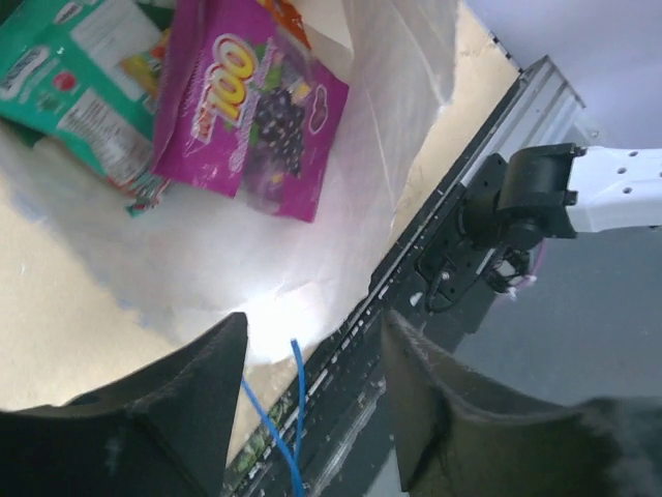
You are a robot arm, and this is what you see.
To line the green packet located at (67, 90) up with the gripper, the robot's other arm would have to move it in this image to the right.
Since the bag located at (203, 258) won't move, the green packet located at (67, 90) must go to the right in the image to meet it.
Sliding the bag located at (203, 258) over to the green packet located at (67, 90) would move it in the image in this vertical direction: up.
